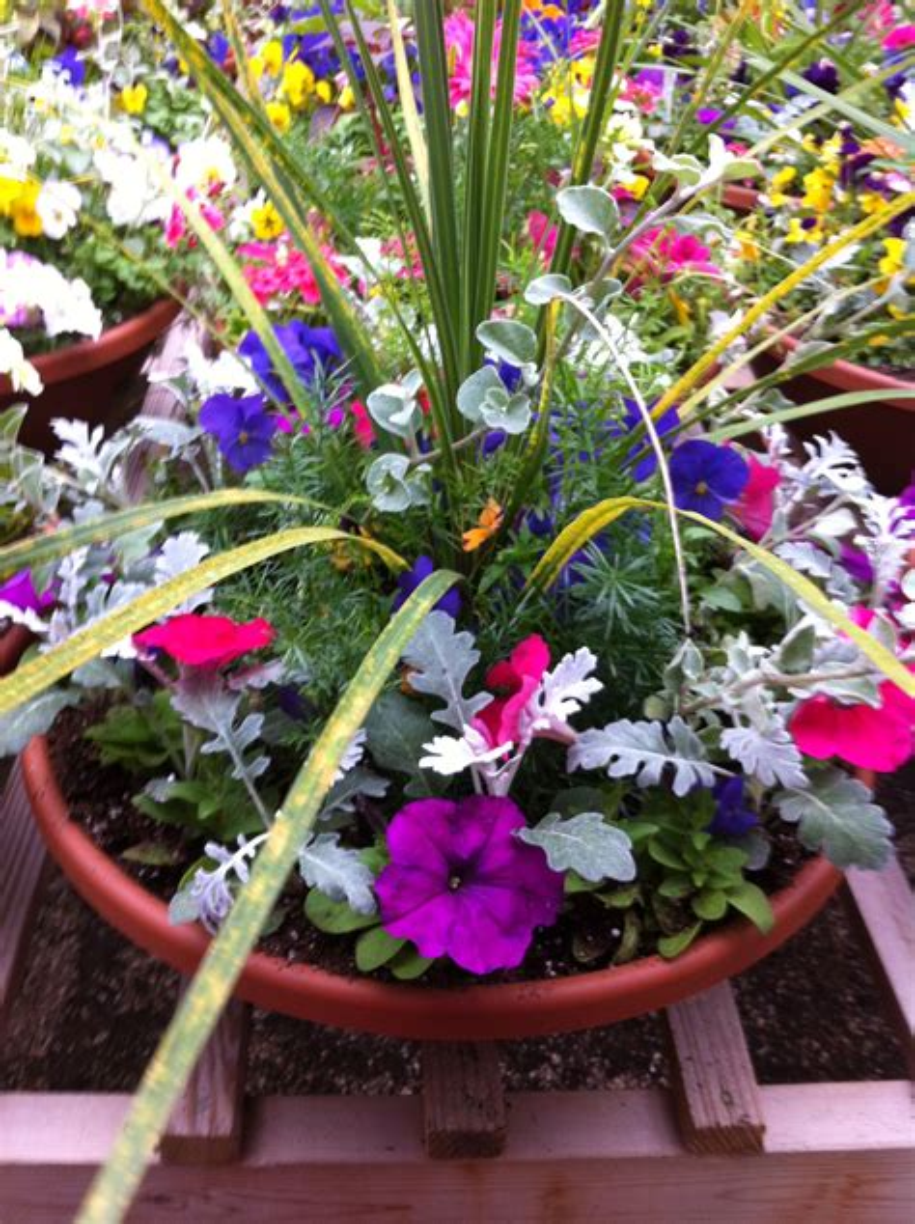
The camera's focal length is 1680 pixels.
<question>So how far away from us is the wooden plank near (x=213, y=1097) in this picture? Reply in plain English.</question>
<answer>Approximately 0.799 m.</answer>
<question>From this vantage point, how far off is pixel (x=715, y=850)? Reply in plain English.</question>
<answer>0.785 m or so.</answer>
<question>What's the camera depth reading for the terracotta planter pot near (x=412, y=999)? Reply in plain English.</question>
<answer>0.740 m, roughly.</answer>
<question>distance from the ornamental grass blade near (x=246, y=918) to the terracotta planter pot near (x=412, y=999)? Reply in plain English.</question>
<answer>Roughly 0.204 m.</answer>
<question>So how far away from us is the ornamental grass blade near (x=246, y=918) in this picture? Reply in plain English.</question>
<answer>Estimated at 0.554 m.</answer>
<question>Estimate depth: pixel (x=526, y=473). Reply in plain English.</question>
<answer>The depth is 0.818 m.</answer>
